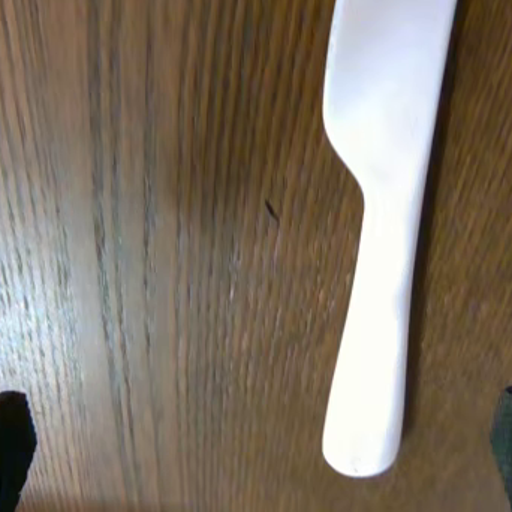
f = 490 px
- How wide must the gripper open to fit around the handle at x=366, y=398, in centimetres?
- around 1.5 cm
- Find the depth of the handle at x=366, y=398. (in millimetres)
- around 138 mm
